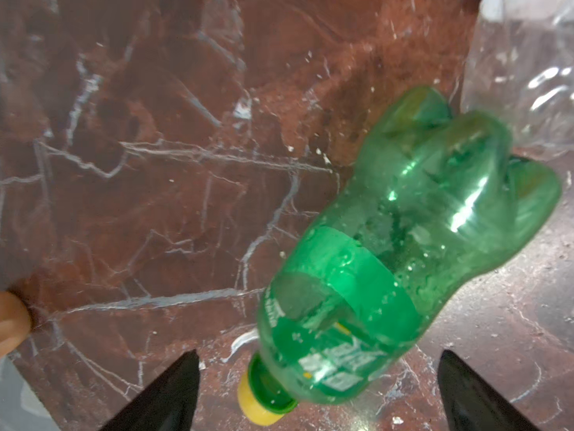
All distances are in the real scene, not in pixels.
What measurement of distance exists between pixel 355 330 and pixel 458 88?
4.06 inches

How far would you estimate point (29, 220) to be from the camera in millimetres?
241

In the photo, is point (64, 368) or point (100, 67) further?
point (64, 368)

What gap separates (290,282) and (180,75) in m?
0.127

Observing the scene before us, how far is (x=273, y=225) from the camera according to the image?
0.156 m

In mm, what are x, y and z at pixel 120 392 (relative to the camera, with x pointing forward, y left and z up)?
(255, 148, -149)

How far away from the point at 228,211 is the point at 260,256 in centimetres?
3.2

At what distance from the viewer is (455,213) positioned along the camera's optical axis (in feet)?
0.225

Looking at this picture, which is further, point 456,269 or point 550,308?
point 550,308

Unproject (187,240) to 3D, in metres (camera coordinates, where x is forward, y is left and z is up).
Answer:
(0.183, 0.065, -0.016)

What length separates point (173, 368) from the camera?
0.088 m

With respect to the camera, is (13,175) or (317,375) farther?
(13,175)

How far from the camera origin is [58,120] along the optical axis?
0.660 feet

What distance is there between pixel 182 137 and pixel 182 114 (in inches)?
0.46

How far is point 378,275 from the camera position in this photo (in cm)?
8.0

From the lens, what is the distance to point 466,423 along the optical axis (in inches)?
2.89

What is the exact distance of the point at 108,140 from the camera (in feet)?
0.618

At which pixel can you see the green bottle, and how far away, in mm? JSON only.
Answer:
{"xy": [391, 248], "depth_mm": 77}
